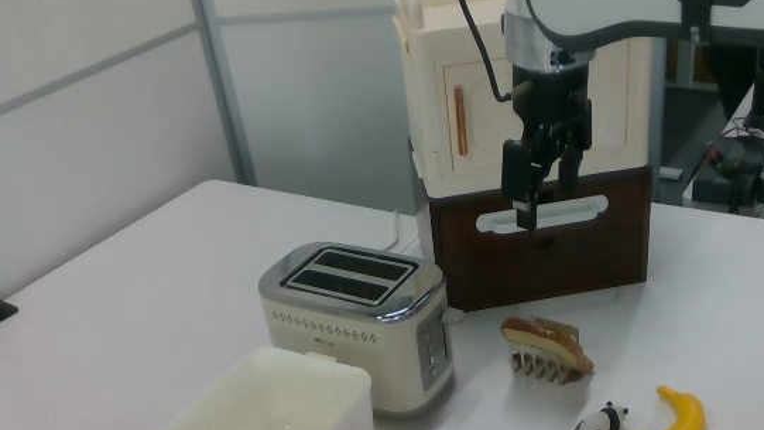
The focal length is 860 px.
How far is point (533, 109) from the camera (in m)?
0.846
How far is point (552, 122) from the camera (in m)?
0.848
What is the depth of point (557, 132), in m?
0.883
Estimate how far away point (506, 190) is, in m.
0.869
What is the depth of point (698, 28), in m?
0.632
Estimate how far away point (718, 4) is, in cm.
61.5
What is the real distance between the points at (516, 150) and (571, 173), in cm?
13.1
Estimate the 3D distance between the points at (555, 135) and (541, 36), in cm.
11.7
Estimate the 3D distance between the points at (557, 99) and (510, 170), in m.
0.082
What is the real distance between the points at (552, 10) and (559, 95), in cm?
16.6
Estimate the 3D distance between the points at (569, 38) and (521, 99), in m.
0.167
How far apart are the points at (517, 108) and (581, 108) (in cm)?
6.3
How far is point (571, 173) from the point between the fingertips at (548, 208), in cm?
5.0
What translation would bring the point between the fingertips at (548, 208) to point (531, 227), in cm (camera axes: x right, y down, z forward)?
-2.2, 2.3, -3.8
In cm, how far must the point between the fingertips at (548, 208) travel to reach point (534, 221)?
5.1
